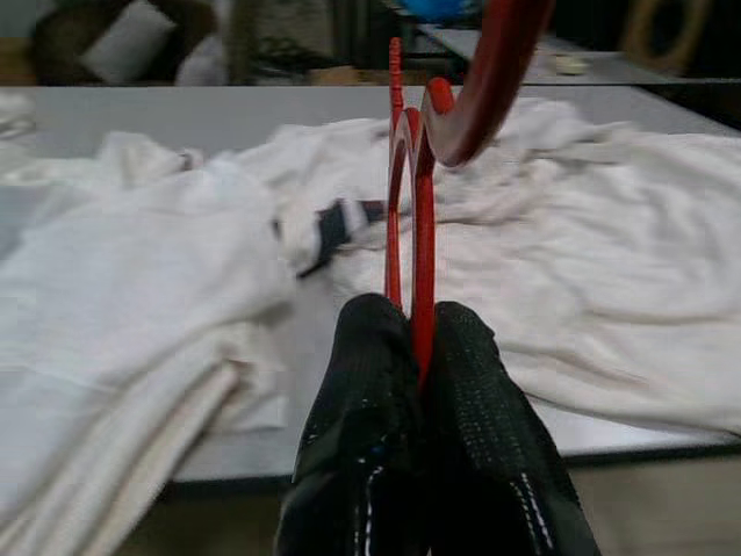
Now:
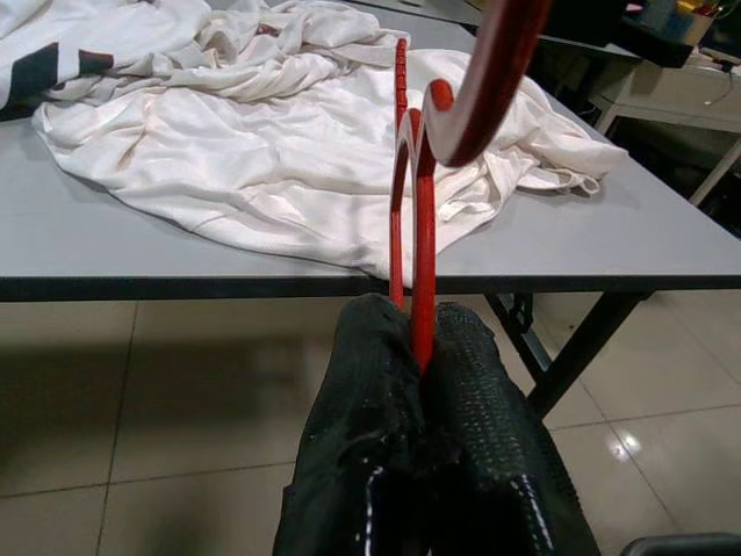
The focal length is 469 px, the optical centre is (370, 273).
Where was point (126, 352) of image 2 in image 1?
hidden
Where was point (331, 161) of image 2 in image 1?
[619, 286]
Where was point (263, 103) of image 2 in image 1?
[510, 222]
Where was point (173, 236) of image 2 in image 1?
hidden
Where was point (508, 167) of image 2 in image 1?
out of view
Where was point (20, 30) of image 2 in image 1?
[304, 188]
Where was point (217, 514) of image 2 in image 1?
out of view
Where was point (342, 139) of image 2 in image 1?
[610, 254]
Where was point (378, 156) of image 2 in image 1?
[657, 269]
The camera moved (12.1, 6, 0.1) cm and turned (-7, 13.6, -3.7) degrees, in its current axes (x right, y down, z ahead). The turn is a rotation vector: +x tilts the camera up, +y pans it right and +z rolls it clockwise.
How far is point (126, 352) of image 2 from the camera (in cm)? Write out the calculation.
In image 1: hidden, so can't triangulate
Estimated depth ≈ 98.2 cm
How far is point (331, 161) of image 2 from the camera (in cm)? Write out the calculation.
In image 1: (619, 286)
Lens distortion: small
Corrected for the turn = (619, 286) rotated by (7, -13.6, 3.7) degrees = (491, 241)
Shift in x = 491 − 331 = 160 px
Pixels from centre = 491 − 370 = 121 px
Depth = (focal length × move right − pixels from centre × move ahead) ÷ shift = (469 × 12.1 − 121 × 0.1) ÷ 160 = (5674.9 − 12.1) ÷ 160 = 5662.8 ÷ 160 = 35.4 cm
